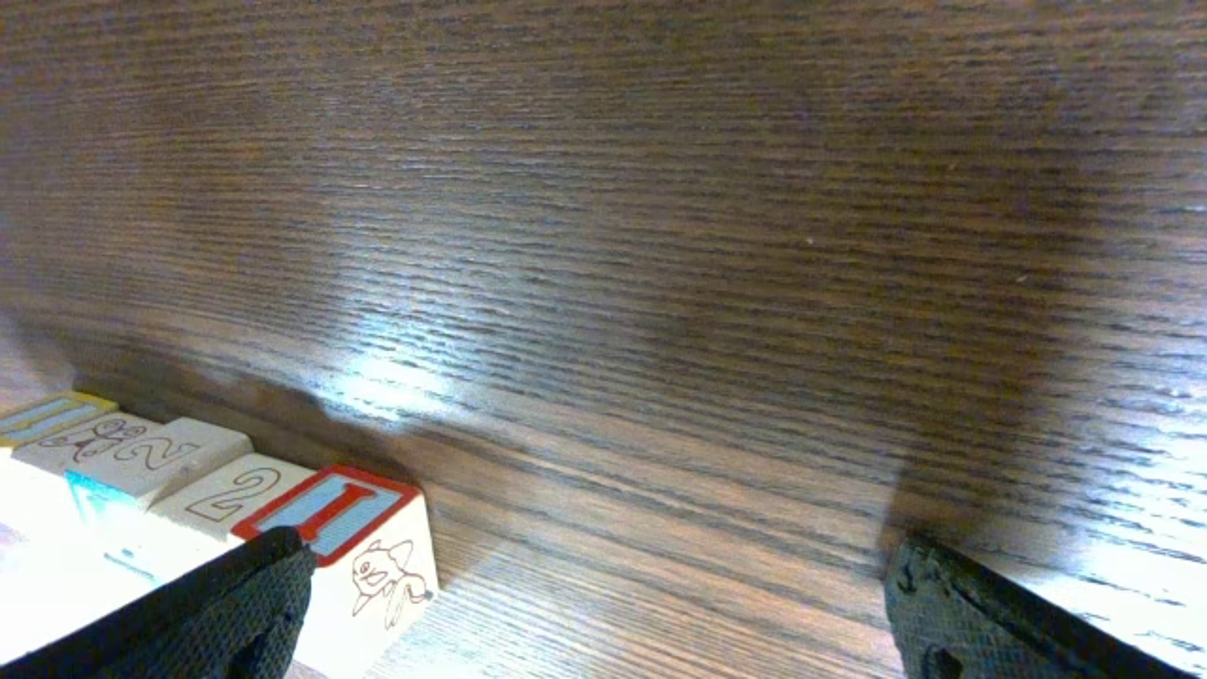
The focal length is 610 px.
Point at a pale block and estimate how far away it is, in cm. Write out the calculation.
Position in the image: (359, 512)
Opposite edges: (311, 477), (390, 642)
Apparent span = √((390 − 311)² + (642 − 477)²) = 183 px
Physical span ≈ 4.2 cm
Depth = focal length × physical span / apparent span = 610 × 4.2 / 183 = 14.0 cm
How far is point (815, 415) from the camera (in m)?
0.10
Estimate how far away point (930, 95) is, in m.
0.08
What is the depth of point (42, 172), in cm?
17.1
